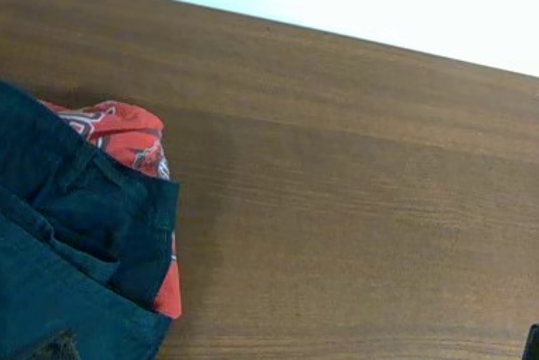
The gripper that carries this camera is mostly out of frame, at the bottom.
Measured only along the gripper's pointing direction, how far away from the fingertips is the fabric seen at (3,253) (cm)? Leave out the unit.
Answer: 18.5
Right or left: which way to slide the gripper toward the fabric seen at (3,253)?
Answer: left
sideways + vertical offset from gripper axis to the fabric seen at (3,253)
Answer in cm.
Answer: 20.3 to the left; 10.1 down
